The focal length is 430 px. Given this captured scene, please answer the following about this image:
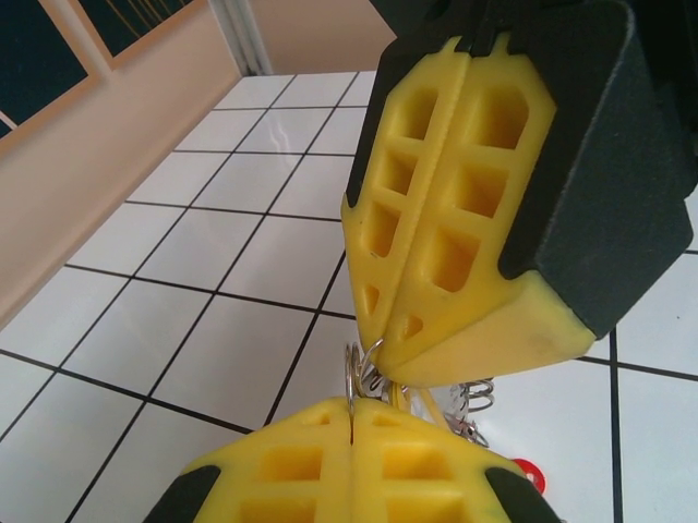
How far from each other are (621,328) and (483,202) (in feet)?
0.82

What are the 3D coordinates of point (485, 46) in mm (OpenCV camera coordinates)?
(24, -37, 73)

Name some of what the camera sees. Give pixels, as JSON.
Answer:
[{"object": "red tag", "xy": [539, 476]}]

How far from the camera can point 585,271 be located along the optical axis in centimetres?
7.0

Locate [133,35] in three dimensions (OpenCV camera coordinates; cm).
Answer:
(-26.9, -28.9, 53.9)

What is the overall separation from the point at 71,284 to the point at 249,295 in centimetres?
20.0

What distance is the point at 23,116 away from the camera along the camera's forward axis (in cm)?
43.6

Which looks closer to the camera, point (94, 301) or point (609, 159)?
point (609, 159)

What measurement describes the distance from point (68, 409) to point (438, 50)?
0.37m

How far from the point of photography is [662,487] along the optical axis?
0.701ft

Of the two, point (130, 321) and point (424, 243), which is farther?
point (130, 321)

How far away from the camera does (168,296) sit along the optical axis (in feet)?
1.25

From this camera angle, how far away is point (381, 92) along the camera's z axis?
0.10 m

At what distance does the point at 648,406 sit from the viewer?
239mm

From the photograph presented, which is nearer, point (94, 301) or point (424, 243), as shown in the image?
point (424, 243)

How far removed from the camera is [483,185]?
76 millimetres

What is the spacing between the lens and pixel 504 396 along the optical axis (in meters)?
0.26

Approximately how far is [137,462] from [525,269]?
305 mm
